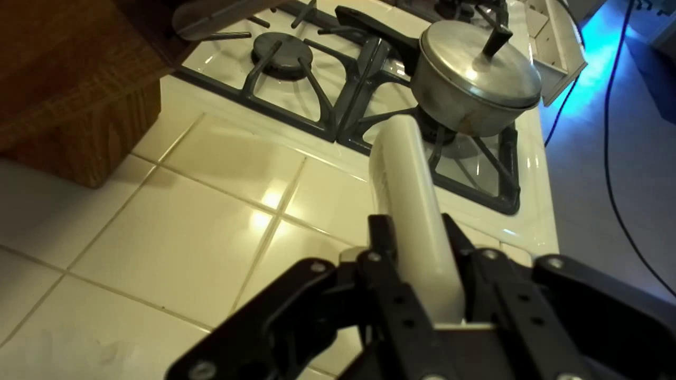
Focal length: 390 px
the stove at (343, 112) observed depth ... 469mm
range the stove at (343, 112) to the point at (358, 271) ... 366mm
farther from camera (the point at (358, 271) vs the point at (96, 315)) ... the point at (96, 315)
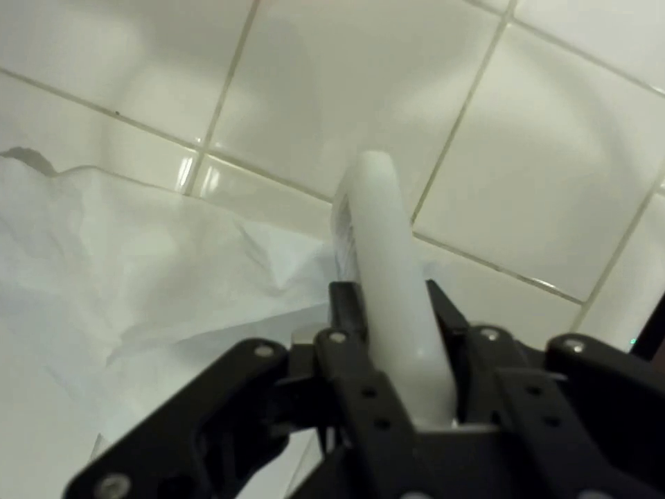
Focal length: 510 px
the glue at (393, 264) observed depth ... 159mm
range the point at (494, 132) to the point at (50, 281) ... 233mm
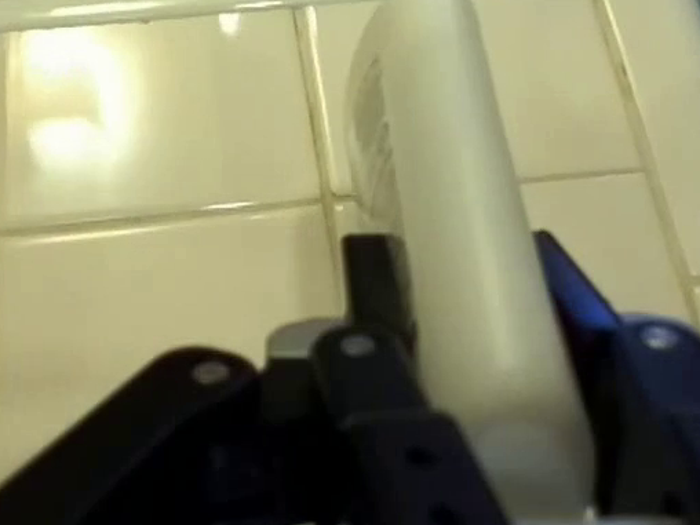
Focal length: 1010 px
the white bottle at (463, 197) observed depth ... 155mm
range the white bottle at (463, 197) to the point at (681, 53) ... 252mm
